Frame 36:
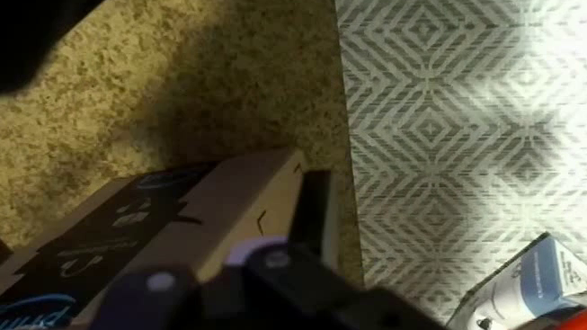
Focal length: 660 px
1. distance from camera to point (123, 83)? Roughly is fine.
48cm.
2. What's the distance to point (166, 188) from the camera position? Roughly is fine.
45cm.
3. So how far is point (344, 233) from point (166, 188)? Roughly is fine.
13cm.
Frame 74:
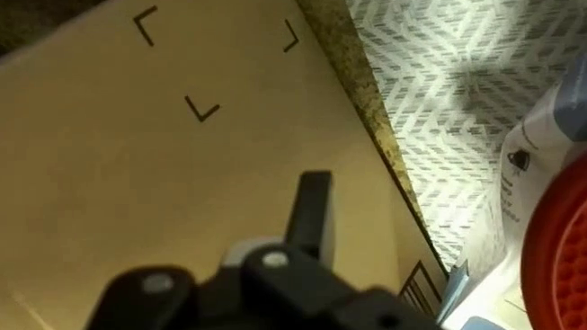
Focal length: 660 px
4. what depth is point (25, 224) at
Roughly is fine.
24cm.
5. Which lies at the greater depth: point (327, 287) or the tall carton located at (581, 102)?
The tall carton located at (581, 102).
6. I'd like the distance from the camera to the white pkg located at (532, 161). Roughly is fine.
27cm.
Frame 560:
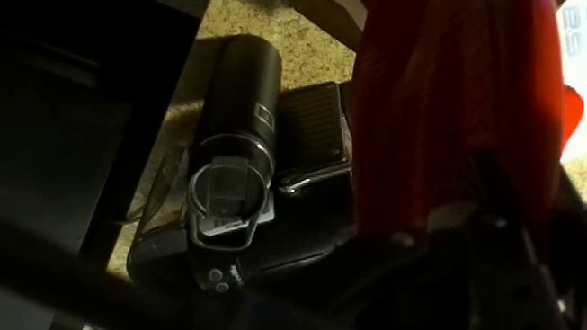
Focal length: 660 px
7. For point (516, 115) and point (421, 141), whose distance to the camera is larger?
Point (421, 141).
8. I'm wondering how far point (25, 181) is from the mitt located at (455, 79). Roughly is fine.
82cm.
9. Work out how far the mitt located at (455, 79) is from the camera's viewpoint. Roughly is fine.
17cm.
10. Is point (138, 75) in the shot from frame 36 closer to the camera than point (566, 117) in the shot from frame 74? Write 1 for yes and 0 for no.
0
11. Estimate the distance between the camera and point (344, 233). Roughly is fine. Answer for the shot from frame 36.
48cm.
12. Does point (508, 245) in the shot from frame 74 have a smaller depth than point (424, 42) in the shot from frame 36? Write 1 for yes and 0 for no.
1
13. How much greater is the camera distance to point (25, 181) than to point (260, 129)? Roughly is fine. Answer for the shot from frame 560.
30cm.
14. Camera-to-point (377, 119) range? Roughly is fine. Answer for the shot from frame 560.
20cm.
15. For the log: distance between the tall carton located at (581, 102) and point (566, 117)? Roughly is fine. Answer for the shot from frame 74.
1cm.
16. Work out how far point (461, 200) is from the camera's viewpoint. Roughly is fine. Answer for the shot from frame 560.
16cm.
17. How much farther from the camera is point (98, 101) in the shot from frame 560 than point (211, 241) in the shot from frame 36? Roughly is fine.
49cm.
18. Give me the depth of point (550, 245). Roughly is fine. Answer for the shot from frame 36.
42cm.
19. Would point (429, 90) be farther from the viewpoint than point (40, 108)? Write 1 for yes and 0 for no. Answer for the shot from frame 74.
1
